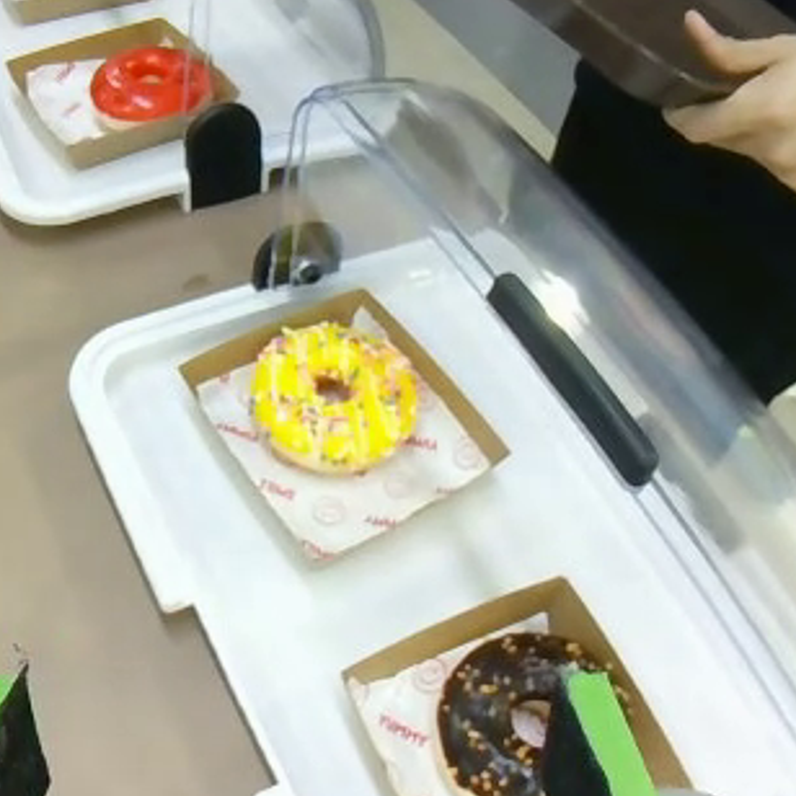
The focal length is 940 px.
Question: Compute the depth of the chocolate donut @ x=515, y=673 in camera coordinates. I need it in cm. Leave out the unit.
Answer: 42.1

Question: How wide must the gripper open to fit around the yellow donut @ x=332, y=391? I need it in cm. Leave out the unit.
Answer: 9.0

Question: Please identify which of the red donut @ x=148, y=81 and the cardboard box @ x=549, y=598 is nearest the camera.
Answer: cardboard box

